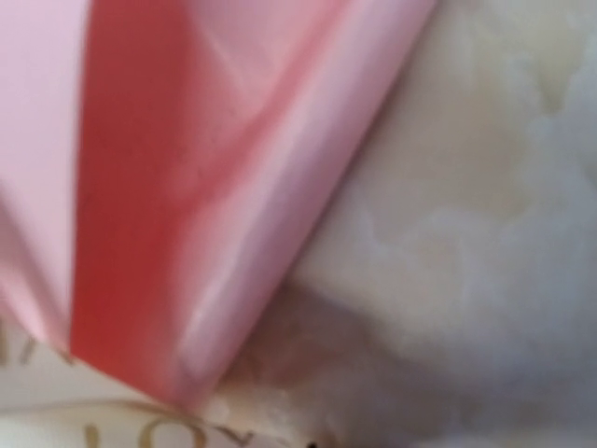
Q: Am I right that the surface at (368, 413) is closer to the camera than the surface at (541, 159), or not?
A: No.
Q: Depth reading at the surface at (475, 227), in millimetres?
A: 79 millimetres.
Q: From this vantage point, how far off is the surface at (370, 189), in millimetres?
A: 88 millimetres.
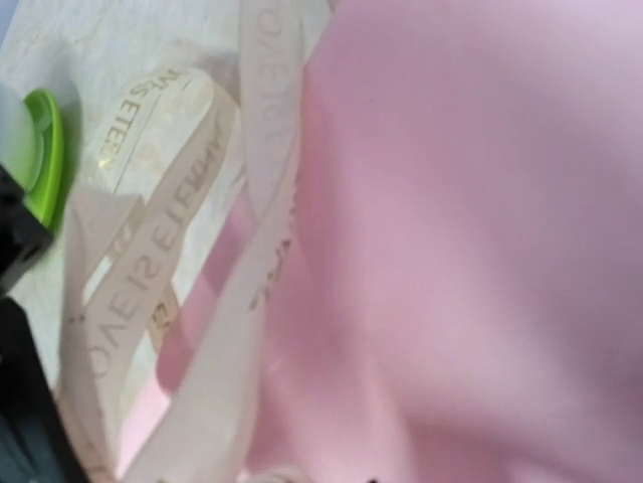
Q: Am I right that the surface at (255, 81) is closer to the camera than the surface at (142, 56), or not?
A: Yes.
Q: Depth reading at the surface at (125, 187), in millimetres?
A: 287 millimetres.
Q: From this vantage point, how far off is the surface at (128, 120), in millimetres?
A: 297 millimetres.
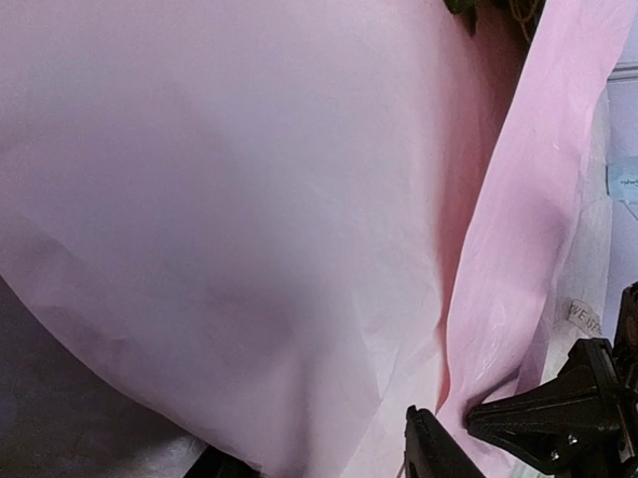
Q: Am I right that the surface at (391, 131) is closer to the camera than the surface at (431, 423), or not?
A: No.
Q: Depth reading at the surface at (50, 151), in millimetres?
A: 72 millimetres.
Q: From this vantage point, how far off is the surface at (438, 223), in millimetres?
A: 167 millimetres.
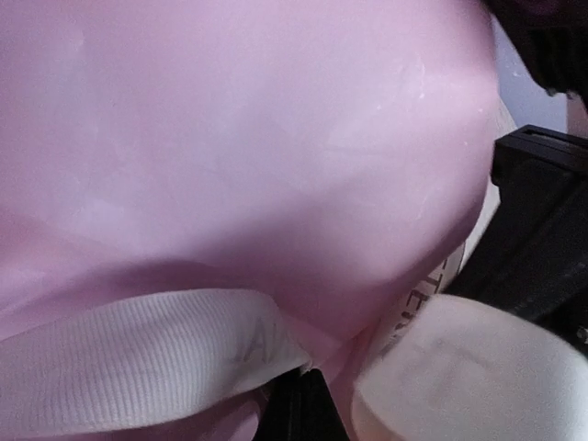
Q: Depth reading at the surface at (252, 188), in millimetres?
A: 105 millimetres.
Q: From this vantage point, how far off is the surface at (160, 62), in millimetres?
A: 93 millimetres.
